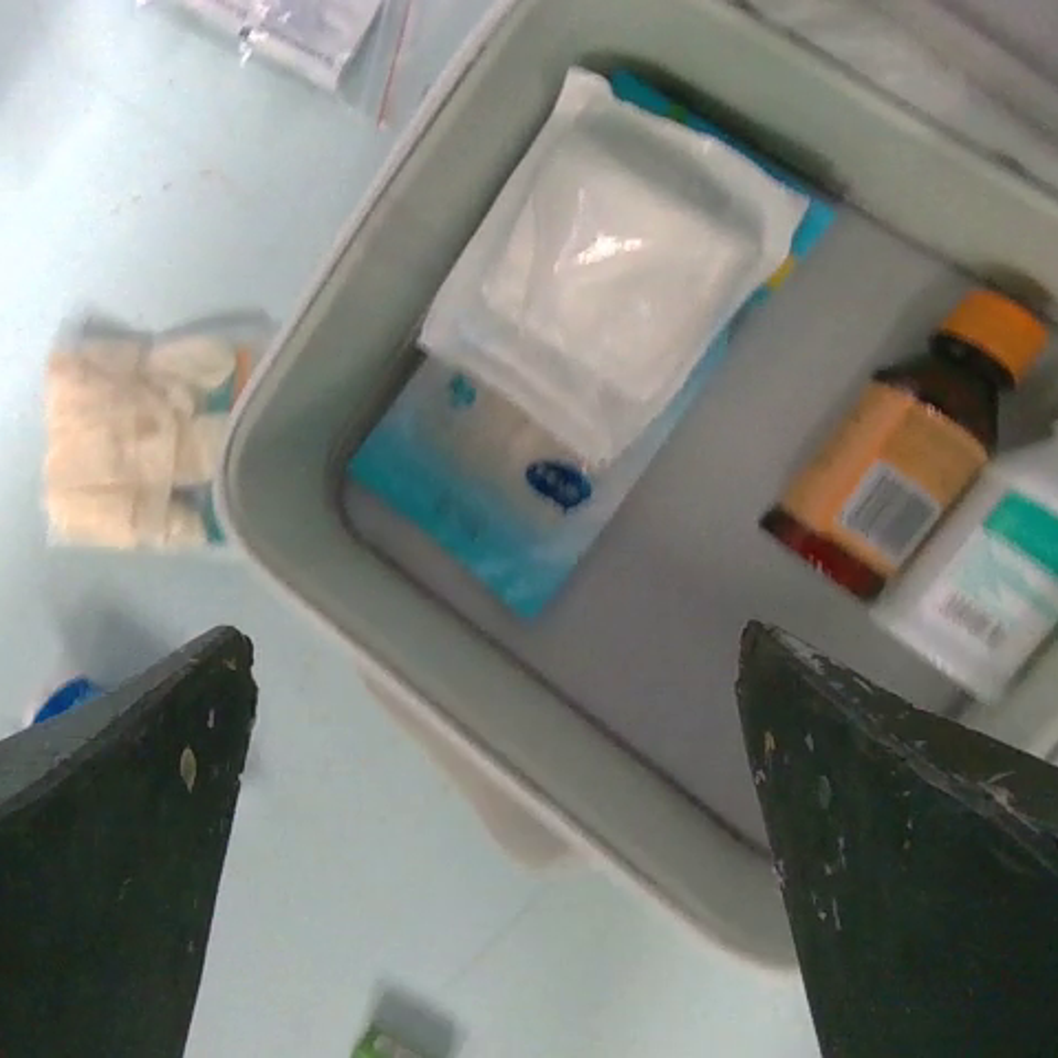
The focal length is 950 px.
How wide does the hand have to open to take the brown bottle located at [889, 474]? -> about 4.1 centimeters
Can you estimate how long the brown bottle located at [889, 474] is? -> about 9.9 centimeters
Measure how far the white bottle located at [1012, 563] and the brown bottle located at [889, 474] are from each other. -> about 4.3 centimeters
